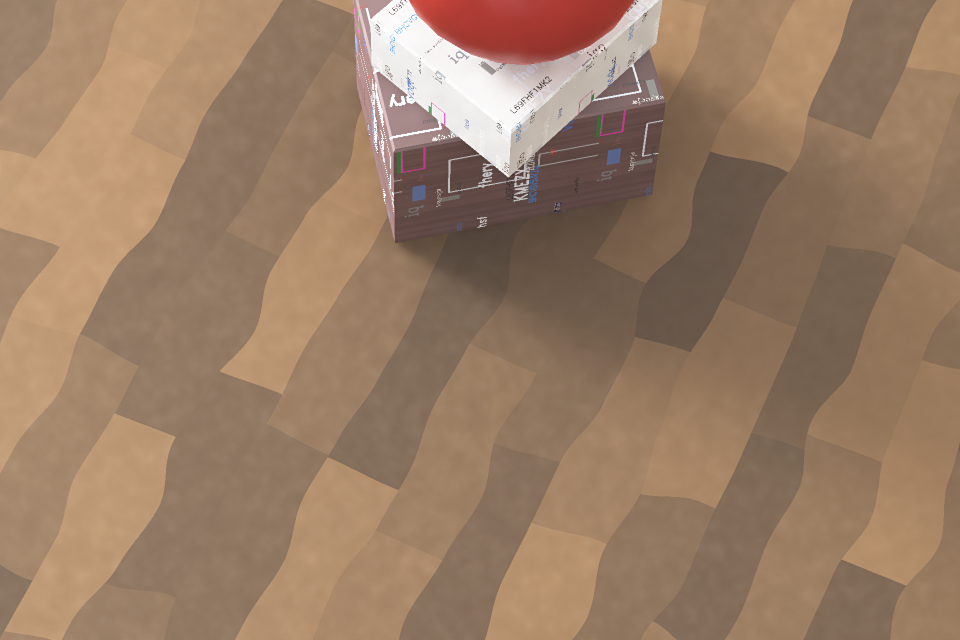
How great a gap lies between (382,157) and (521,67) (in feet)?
0.241

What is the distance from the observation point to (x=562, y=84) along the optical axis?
2.652 ft

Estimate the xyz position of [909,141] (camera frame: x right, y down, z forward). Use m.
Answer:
(0.144, -0.060, 0.901)

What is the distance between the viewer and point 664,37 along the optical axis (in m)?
0.919

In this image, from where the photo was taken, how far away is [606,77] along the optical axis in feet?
2.730

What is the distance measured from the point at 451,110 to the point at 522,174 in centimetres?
4.7

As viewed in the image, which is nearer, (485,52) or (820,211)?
(485,52)

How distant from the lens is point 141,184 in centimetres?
88.8

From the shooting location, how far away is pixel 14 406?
2.787 feet

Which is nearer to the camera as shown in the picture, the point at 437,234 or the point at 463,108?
the point at 463,108

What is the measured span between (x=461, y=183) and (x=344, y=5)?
0.102 metres

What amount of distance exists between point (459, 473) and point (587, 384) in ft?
0.168

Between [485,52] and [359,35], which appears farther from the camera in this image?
[359,35]

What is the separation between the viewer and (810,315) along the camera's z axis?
34.25 inches

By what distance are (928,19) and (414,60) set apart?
0.677 feet

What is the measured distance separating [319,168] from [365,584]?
0.149 m

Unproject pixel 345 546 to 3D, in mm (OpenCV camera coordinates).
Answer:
(-41, 70, 830)

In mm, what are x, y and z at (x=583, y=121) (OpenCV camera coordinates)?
(32, -62, 837)

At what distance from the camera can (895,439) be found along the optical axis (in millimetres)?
850

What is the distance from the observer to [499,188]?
86.2 cm

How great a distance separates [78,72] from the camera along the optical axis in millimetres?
907
